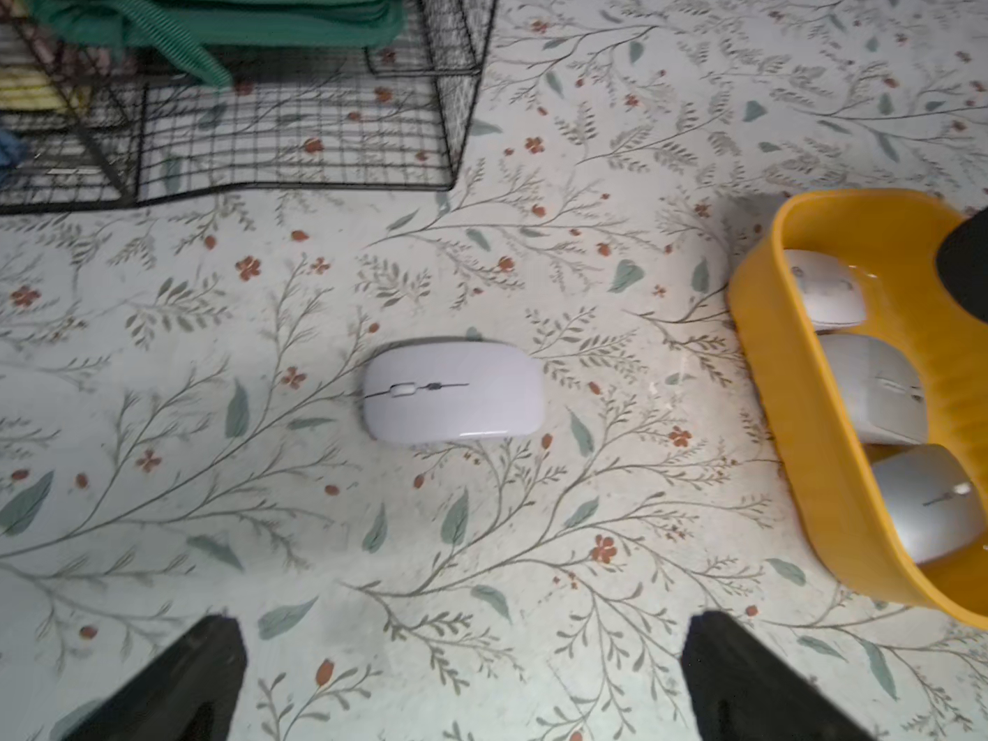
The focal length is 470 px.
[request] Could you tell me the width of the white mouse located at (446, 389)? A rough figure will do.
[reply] Close to 6 cm.
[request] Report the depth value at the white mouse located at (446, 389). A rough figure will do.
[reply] 27 cm or so.
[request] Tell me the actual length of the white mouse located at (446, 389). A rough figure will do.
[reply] My estimate is 11 cm.
